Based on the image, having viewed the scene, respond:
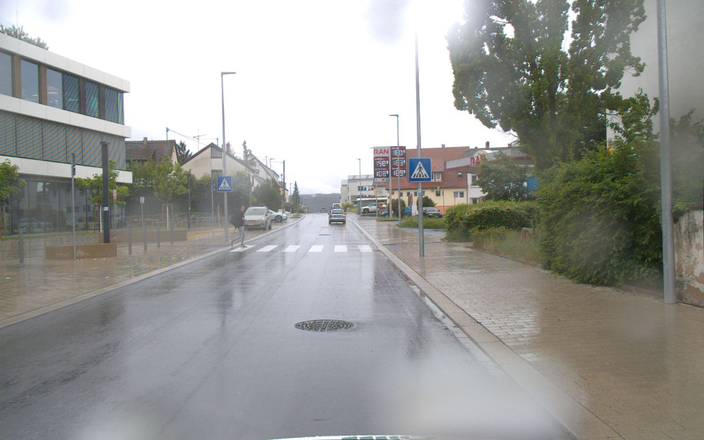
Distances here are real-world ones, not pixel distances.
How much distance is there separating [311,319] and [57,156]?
46586 mm

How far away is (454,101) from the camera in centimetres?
1913

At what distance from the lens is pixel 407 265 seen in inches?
629

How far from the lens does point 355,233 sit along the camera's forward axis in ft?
64.3

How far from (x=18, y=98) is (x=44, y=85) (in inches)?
118

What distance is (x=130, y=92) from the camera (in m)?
57.8

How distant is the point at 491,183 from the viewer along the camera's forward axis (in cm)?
4509

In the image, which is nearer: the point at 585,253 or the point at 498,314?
the point at 498,314

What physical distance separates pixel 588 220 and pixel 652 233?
6.02 ft

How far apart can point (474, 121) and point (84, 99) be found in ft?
142

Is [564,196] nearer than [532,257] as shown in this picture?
Yes

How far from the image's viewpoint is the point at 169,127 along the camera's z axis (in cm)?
2841

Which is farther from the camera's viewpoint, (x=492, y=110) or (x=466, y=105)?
(x=492, y=110)

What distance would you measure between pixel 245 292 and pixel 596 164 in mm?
21067

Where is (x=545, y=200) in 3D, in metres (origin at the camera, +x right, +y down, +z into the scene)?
(4.39, -0.36, 13.82)

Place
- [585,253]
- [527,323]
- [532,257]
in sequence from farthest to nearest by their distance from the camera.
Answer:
[532,257]
[585,253]
[527,323]

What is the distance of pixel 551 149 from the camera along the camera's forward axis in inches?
823

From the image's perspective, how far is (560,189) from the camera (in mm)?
12994

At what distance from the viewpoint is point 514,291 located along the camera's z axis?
10555mm

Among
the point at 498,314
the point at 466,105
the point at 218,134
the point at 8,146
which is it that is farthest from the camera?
the point at 8,146

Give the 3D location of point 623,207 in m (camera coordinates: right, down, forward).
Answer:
(4.56, -0.14, 10.16)

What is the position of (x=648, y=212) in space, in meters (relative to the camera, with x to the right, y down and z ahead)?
(4.91, -0.06, 10.01)

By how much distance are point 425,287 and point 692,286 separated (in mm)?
4826
